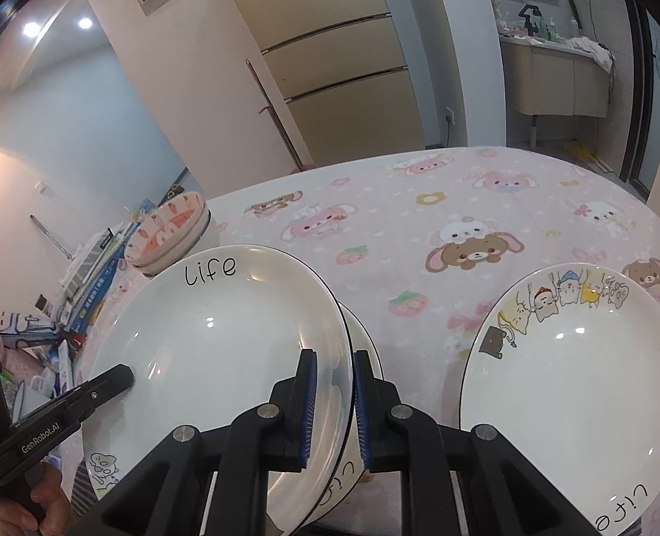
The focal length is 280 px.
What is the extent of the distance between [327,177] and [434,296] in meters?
0.255

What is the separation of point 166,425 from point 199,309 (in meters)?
0.090

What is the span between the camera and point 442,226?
10.29 inches

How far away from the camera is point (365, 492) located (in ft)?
0.440

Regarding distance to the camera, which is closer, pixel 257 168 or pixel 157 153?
pixel 257 168

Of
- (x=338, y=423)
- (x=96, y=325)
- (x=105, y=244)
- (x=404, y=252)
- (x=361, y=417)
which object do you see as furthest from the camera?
(x=105, y=244)

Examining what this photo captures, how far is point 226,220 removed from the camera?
415mm

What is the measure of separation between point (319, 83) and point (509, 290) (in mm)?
1084

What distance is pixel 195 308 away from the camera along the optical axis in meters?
0.189

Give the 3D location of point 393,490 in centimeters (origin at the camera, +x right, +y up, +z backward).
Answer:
(4.0, -13.9, -13.0)

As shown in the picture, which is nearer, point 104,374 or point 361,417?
point 361,417

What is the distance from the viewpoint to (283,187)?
422mm

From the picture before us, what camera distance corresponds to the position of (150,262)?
0.843 feet

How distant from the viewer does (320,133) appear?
1.096 meters

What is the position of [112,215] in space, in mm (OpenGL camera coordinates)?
(-2170, 571, -2122)

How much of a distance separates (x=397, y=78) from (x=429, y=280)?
1.031 meters

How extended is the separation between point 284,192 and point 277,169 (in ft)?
4.724

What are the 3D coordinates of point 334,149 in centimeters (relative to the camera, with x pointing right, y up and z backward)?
(2.0, 52.6, -115.0)

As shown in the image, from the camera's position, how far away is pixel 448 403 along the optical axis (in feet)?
0.516

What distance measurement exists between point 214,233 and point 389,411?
29.8 cm

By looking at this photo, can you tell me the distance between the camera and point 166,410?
5.86 inches

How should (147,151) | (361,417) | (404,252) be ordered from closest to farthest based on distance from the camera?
1. (361,417)
2. (404,252)
3. (147,151)

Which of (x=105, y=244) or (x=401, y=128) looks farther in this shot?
(x=401, y=128)
